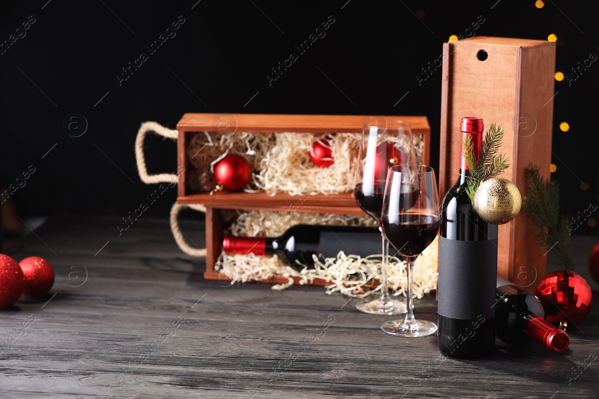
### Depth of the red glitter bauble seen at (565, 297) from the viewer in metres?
~1.19 m

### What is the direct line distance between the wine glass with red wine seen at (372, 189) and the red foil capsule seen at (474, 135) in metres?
~0.22 m

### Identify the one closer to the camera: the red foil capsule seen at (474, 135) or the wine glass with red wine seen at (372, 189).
the red foil capsule

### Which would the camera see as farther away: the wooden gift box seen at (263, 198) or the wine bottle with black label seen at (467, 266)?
the wooden gift box

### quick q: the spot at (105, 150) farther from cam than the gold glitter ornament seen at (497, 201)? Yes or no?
yes

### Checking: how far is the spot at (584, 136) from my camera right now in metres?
~1.69 m

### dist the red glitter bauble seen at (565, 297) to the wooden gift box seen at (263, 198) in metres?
~0.48 m

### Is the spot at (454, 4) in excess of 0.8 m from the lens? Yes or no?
yes

